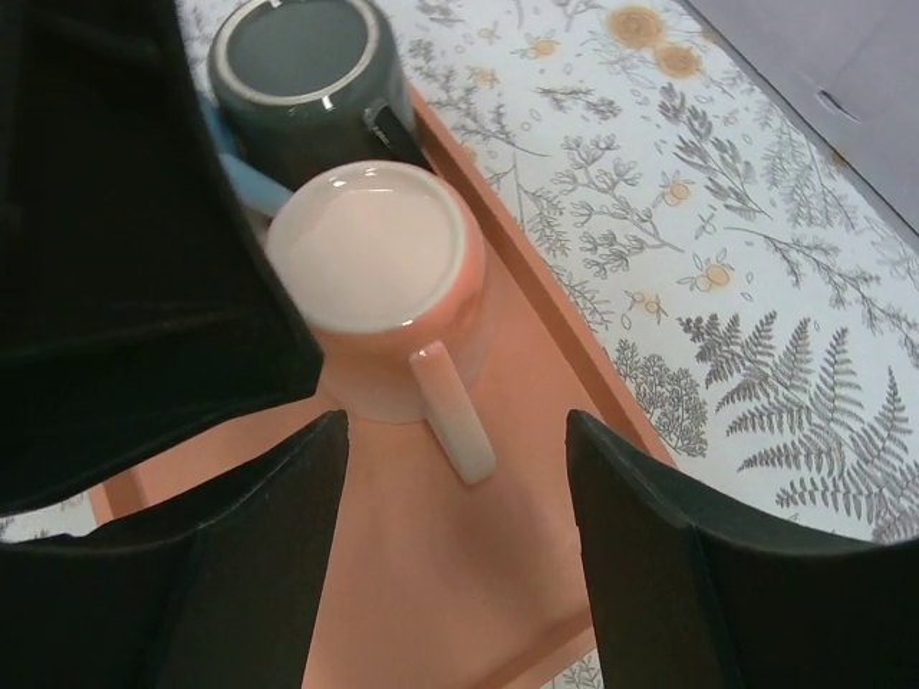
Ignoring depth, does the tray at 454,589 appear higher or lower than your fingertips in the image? lower
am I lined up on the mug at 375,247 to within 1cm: no
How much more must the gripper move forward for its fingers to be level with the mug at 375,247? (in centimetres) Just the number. 7.5
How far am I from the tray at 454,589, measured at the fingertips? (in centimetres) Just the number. 12.5
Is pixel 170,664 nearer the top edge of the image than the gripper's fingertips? no
